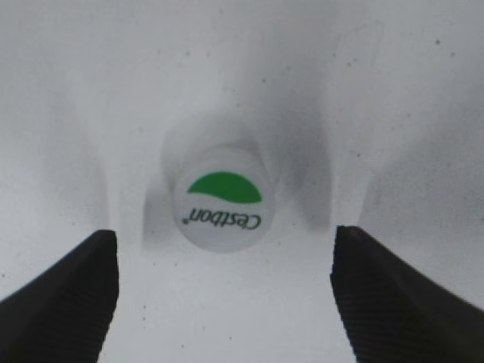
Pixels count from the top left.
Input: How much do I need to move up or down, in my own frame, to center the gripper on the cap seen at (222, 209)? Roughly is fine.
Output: Up: 19 millimeters.
